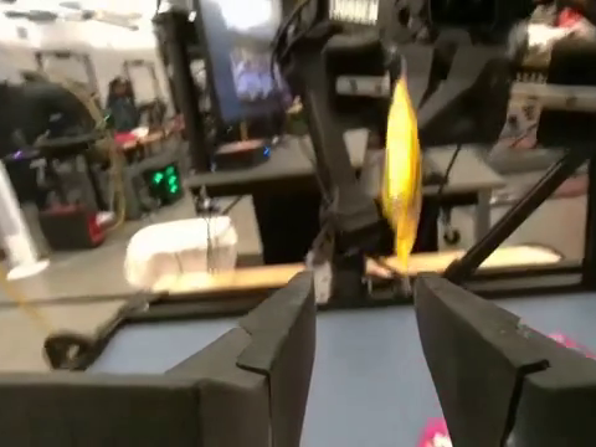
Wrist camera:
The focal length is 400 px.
From the lens, the surface at (513, 26) is about 9.6 in away.
The range from the camera to the surface at (98, 186) is 160.0 in.
The surface at (407, 327) has a depth from the camera of 21.0 in.
The surface at (257, 47) is at a depth of 41.9 in.
From the viewpoint of this photo, the surface at (72, 272) is 131.8 in away.
